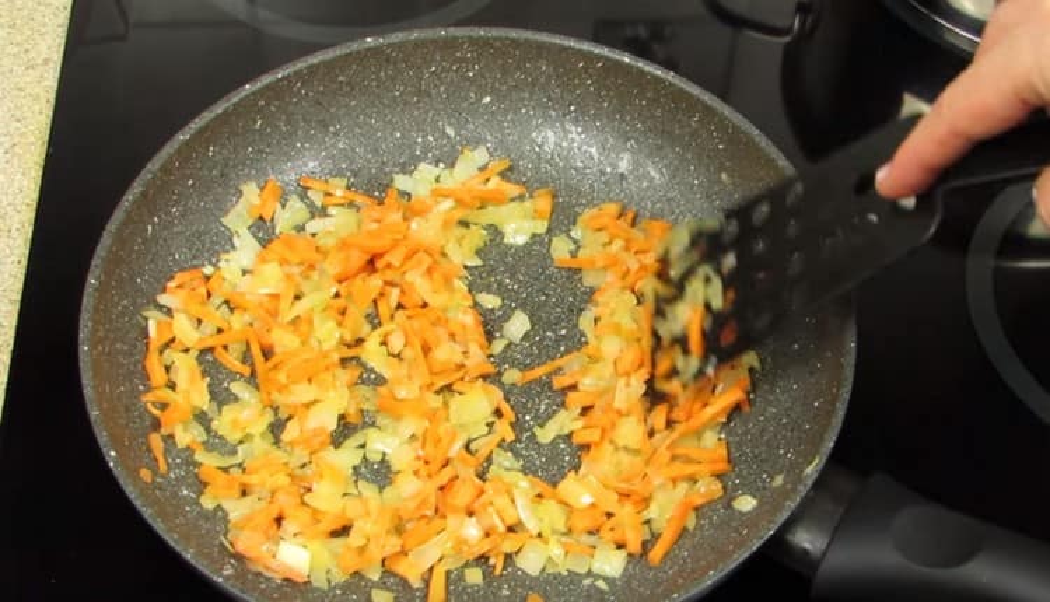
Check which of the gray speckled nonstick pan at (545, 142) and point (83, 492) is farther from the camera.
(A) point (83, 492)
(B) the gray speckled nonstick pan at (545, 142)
B
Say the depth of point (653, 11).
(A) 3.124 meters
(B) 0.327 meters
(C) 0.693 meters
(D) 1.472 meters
C
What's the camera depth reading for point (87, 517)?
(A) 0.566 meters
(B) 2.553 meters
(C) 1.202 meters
A
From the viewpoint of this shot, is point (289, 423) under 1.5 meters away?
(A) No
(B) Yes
B
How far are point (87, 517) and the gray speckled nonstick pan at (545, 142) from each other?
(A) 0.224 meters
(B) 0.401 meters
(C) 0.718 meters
A
